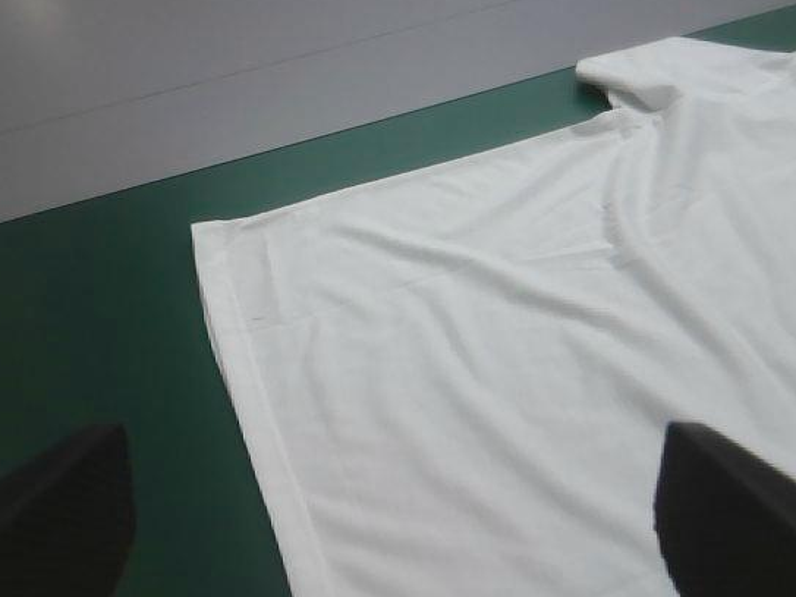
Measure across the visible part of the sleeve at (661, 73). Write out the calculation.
Actual size ≈ 18.2 cm
Edge pixels: (598, 86), (777, 52)
Size in the image = √((777 - 598)² + (86 - 52)²) = 182 px
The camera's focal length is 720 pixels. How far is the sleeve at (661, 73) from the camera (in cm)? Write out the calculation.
Depth = focal length · actual size / size in the image = 720 · 18.2 / 182 = 72.0 cm
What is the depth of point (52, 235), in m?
0.600
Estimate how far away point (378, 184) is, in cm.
61.5
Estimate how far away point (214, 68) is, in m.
0.767
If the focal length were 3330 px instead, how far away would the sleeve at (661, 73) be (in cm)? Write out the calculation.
Depth = focal length · actual size / size in the image = 3330 · 18.2 / 182 = 333.0 cm
